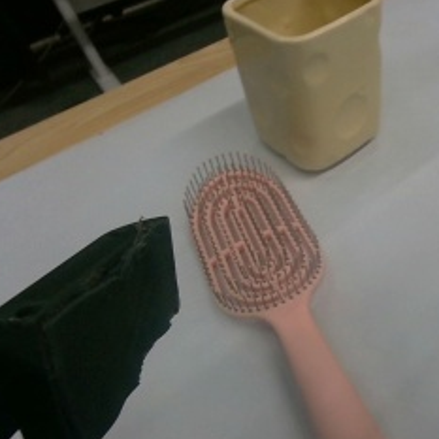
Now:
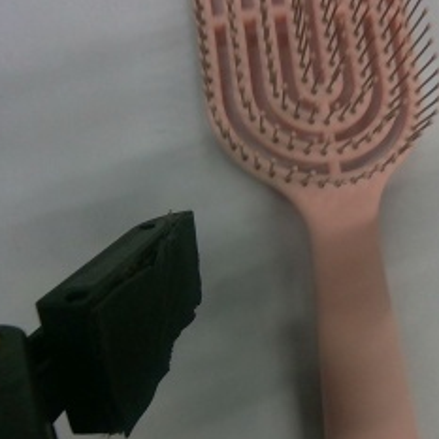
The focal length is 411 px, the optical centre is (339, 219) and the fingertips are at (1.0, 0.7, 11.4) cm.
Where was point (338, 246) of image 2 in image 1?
[291, 328]
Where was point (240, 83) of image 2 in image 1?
[227, 280]
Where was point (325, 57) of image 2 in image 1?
[264, 253]
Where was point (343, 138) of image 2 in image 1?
[283, 282]
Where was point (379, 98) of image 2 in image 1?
[297, 260]
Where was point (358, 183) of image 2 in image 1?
[294, 297]
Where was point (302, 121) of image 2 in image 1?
[260, 283]
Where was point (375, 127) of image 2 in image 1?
[298, 272]
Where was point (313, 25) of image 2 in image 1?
[256, 243]
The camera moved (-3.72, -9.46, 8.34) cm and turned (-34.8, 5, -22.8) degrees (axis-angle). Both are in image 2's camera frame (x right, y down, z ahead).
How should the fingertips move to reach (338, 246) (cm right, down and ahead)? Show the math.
Match in image 1: (291, 328)
Lens distortion: small
Corrected for the turn = (291, 328) rotated by (34.8, -5, 22.8) degrees = (263, 39)
Parallax in y = 39 - 246 = -207 px
Pixels from centre = 39 - 219 = -180 px
Depth = (focal length * move down - pixels from centre * move ahead) / parallax = (411 * (-9.46) - (-180) * 8.34) / (-207) = (-3888.06 - (-1501.2)) / (-207) = -2386.86 / (-207) = 11.5 cm
Right of the camera = (x - centre x) * depth / focal length = (338 - 339) * 11.5 / 411 = 0.0 cm
Down from the camera = (y - centre y) * depth / focal length = (246 - 219) * 11.5 / 411 = 0.8 cm
From the fingertips = (right, down, depth) - fingertips = (0.0, 0.8, 11.5) - (1.0, 0.7, 11.4) = (-1.0, 0.1, 0.1) cm
If I closed now, would that point be between the fingertips? yes
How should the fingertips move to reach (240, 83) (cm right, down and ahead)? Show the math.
Match in image 1: (227, 280)
Lens distortion: small
Corrected for the turn = (227, 280) rotated by (34.8, -5, 22.8) degrees = (207, -49)
Parallax in y = -49 - 83 = -132 px
Pixels from centre = -49 - 219 = -268 px
Depth = (focal length * move down - pixels from centre * move ahead) / parallax = (411 * (-9.46) - (-268) * 8.34) / (-132) = (-3888.06 - (-2235.12)) / (-132) = -1652.94 / (-132) = 12.5 cm
Right of the camera = (x - centre x) * depth / focal length = (240 - 339) * 12.5 / 411 = -3.0 cm
Down from the camera = (y - centre y) * depth / focal length = (83 - 219) * 12.5 / 411 = -4.1 cm
From the fingertips = (right, down, depth) - fingertips = (-3.0, -4.1, 12.5) - (1.0, 0.7, 11.4) = (-4.0, -4.8, 1.1) cm
If I closed now, would that point be between the fingertips? no
